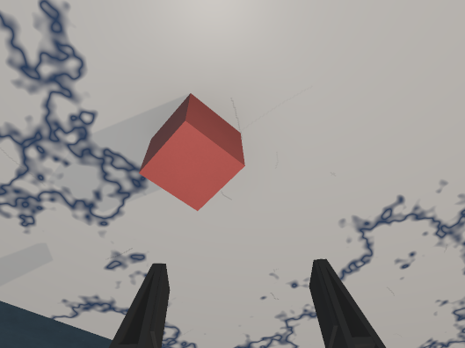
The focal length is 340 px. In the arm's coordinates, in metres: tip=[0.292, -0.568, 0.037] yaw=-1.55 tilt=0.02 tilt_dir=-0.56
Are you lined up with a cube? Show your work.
Cube: pixel (193, 154)
Going straight down, the gripper lands at: (231, 160)
Gap right in the picture ≈ -0.017 m
Gap up in the picture ≈ 0.022 m
Picture right, in the arm's axes = (cos(yaw), sin(yaw)) = (cos(-1.55), sin(-1.55)) = (0.021, -1.000)
Picture up, in the arm's axes = (-sin(yaw), cos(yaw)) = (1.000, 0.021)
Move = gap right · picture right + gap up · picture up = -0.017 · (0.021, -1.000) + 0.022 · (1.000, 0.021) = (0.022, 0.017) m
Target = tip + move = (0.292, -0.568) + (0.022, 0.017) = (0.314, -0.551) m
Distance to move = √(0.022² + 0.017²) = 0.028 m
Lined up (within 0.02 m)? 0.028 ≥ 0.02, so no
